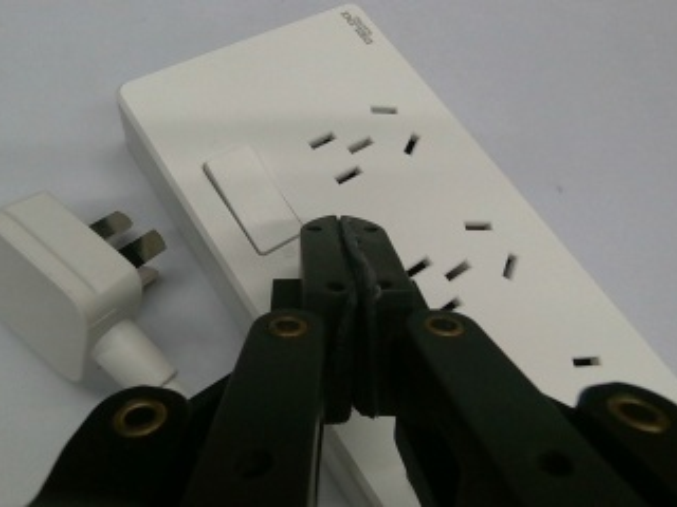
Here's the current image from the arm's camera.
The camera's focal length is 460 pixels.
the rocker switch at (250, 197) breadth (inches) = 0.5
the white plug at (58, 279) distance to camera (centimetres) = 9.1
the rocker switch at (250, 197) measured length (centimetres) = 2.9
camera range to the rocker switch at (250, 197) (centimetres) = 11.7
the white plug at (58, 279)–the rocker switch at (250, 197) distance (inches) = 1.9
